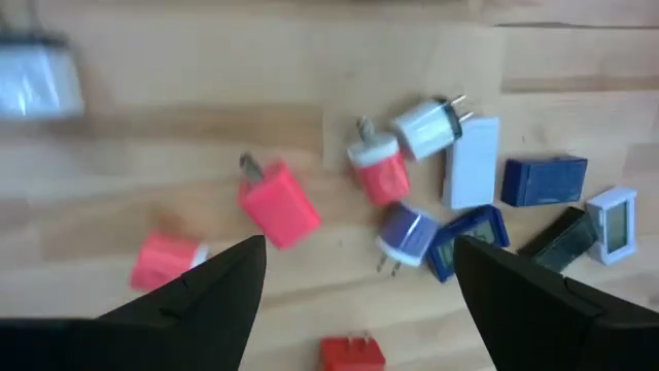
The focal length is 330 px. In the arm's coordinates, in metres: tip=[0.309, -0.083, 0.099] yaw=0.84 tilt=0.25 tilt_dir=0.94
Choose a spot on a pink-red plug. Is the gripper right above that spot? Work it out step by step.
Pink-red plug: pixel (279, 202)
Where the gripper would land: (305, 164)
Offset right in the image: about -0.020 m
Offset up in the image: about -0.012 m
Image right, in the arm's axes = (cos(yaw), sin(yaw)) = (cos(0.84), sin(0.84)) = (0.667, 0.745)
Image up, in the arm's axes = (-sin(yaw), cos(yaw)) = (-0.745, 0.667)
Move = offset right * image right + offset up * image up = -0.020 * (0.667, 0.745) + (-0.012) * (-0.745, 0.667) = (-0.004, -0.023) m
New position = tip + move = (0.309, -0.083) + (-0.004, -0.023) = (0.305, -0.106) m
Length of the move = sqrt((-0.004)^2 + (-0.023)^2) = 0.023 m
Lined up (within 0.02 m)? 0.023 >= 0.02, so no
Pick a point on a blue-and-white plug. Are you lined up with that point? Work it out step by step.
Blue-and-white plug: pixel (407, 232)
Where the gripper would land: (305, 164)
Offset right in the image: about 0.061 m
Offset up in the image: about -0.042 m
Image right, in the arm's axes = (cos(yaw), sin(yaw)) = (cos(0.84), sin(0.84)) = (0.667, 0.745)
Image up, in the arm's axes = (-sin(yaw), cos(yaw)) = (-0.745, 0.667)
Move = offset right * image right + offset up * image up = 0.061 * (0.667, 0.745) + (-0.042) * (-0.745, 0.667) = (0.072, 0.017) m
New position = tip + move = (0.309, -0.083) + (0.072, 0.017) = (0.381, -0.066) m
Length of the move = sqrt(0.072^2 + 0.017^2) = 0.074 m
Lined up (within 0.02 m)? 0.074 >= 0.02, so no
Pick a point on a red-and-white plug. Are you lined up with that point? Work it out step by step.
Red-and-white plug: pixel (380, 174)
Where the gripper would land: (305, 164)
Offset right in the image: about 0.040 m
Offset up in the image: about -0.002 m
Image right, in the arm's axes = (cos(yaw), sin(yaw)) = (cos(0.84), sin(0.84)) = (0.667, 0.745)
Image up, in the arm's axes = (-sin(yaw), cos(yaw)) = (-0.745, 0.667)
Move = offset right * image right + offset up * image up = 0.040 * (0.667, 0.745) + (-0.002) * (-0.745, 0.667) = (0.028, 0.028) m
New position = tip + move = (0.309, -0.083) + (0.028, 0.028) = (0.337, -0.055) m
Length of the move = sqrt(0.028^2 + 0.028^2) = 0.040 m
Lined up (within 0.02 m)? 0.040 >= 0.02, so no
